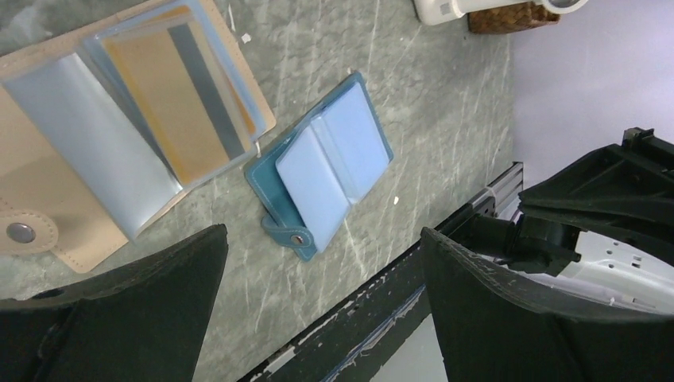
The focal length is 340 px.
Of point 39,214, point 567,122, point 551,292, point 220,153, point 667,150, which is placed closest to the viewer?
point 551,292

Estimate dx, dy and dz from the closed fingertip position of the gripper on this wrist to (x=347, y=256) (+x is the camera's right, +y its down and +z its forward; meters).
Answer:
(0.018, 0.048, 0.208)

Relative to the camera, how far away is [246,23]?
24.5 centimetres

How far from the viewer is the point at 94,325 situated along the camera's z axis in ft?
0.223

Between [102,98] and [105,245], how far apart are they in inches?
3.25

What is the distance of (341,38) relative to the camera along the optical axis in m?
0.314

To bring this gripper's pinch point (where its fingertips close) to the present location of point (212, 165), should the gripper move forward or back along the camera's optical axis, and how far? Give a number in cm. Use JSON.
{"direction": "forward", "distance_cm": 7.5}

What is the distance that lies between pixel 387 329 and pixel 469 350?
0.349 meters

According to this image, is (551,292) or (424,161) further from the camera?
(424,161)

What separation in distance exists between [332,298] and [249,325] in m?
0.096

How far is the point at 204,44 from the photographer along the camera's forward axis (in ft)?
0.688

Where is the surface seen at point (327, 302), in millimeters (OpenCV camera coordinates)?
(-8, 110, 343)

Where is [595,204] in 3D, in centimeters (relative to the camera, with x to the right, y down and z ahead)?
(20.3, 0.9, 26.5)

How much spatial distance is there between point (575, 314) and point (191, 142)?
0.210 meters

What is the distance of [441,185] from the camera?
0.491 metres

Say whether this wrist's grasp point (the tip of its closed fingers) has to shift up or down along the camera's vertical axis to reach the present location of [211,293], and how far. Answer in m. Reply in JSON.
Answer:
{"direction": "down", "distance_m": 0.021}

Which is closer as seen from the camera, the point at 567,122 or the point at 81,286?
the point at 81,286

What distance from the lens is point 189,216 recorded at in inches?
9.11

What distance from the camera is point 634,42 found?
1.872 feet

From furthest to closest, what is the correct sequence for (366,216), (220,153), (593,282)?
(593,282), (366,216), (220,153)

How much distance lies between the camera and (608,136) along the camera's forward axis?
636 millimetres

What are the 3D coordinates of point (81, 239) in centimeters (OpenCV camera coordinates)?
(-14.1, 2.5, 18.8)

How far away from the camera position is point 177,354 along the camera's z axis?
103 mm

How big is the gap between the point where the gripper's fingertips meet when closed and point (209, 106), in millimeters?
124

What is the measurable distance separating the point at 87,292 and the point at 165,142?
14.5 centimetres

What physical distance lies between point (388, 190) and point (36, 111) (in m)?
0.311

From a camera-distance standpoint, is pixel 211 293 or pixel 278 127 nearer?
pixel 211 293
